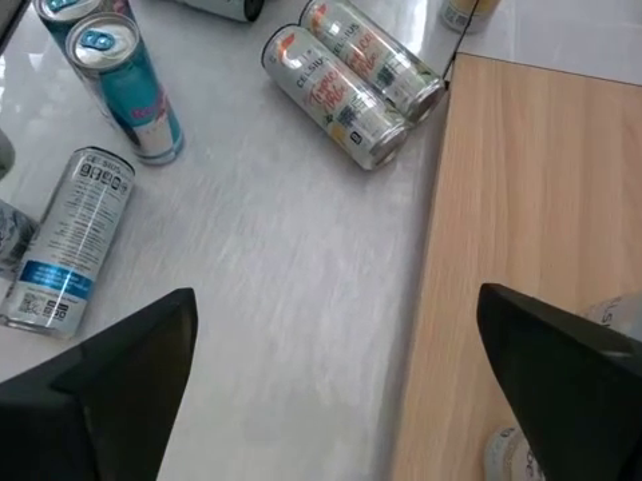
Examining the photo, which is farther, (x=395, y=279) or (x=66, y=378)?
(x=395, y=279)

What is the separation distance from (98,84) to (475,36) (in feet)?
1.30

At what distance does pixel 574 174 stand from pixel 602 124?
0.06 meters

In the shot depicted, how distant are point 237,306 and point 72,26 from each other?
9.82 inches

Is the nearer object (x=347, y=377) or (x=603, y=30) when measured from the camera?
(x=347, y=377)

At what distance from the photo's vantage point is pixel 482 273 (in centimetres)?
34.2

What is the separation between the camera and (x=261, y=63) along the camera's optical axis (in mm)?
463

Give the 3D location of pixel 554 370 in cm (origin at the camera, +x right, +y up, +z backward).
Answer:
(4.3, -2.4, -8.2)

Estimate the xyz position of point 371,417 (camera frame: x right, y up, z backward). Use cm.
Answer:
(3.9, -13.9, -34.4)

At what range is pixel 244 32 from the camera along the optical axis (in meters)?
0.48

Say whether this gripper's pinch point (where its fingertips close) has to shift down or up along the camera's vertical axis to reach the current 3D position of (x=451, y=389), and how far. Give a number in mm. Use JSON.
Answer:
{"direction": "down", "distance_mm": 86}

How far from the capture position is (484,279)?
340mm

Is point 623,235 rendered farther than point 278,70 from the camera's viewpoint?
No

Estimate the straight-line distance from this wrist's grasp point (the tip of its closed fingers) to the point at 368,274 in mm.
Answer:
279

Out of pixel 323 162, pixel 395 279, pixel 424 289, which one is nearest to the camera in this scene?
pixel 424 289

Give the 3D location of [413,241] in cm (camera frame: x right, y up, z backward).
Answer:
(8.3, -0.1, -39.9)

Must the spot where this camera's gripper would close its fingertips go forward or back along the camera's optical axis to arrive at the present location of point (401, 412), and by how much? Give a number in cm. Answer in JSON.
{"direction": "forward", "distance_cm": 19.6}

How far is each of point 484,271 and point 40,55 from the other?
0.51 meters

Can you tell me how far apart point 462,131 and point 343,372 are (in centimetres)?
23.2

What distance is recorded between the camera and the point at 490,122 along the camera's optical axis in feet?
1.29

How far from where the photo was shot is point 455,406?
306 mm

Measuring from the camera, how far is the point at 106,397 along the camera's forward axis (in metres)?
0.06

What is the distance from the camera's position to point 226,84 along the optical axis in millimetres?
452

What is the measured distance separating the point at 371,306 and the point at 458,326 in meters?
0.08

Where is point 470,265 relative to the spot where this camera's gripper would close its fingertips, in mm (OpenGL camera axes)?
(111, -1, -235)

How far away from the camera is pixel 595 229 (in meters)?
0.36

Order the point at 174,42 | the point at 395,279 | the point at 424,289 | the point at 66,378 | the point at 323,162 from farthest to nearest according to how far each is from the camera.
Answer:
the point at 174,42
the point at 323,162
the point at 395,279
the point at 424,289
the point at 66,378
